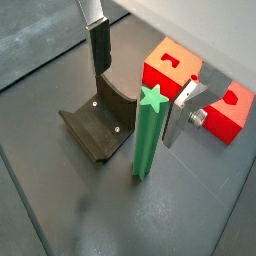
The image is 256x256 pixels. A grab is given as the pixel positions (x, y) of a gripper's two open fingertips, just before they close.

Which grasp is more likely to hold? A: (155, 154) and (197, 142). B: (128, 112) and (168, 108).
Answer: B

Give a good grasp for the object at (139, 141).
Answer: [[129, 113], [171, 126]]

